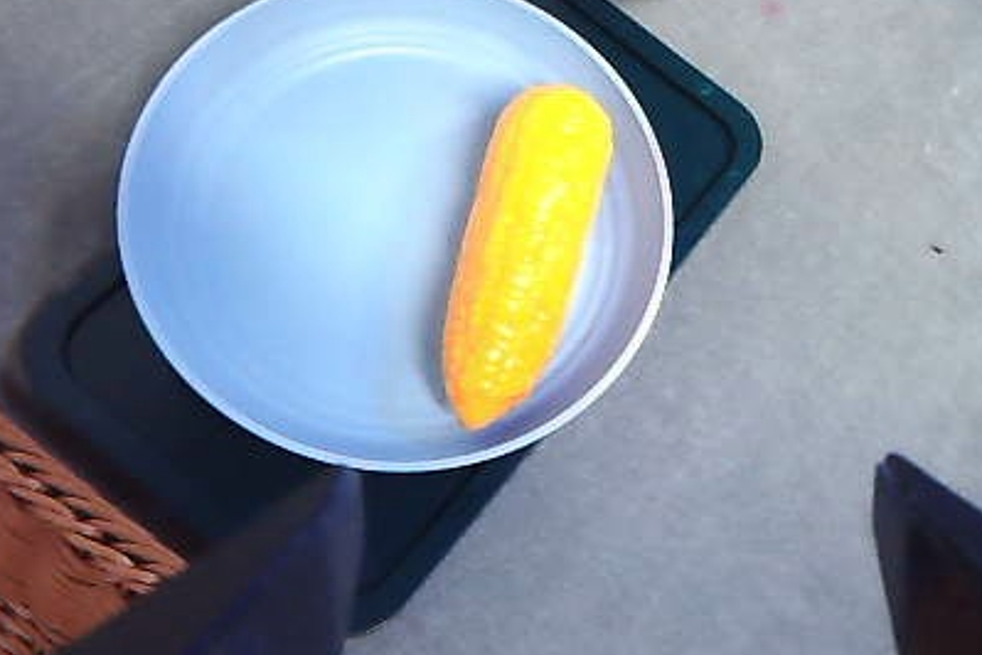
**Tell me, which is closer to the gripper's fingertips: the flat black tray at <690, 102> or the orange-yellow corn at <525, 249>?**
The orange-yellow corn

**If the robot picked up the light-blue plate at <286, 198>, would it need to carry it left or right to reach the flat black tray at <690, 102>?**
Right

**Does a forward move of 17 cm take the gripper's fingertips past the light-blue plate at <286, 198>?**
No

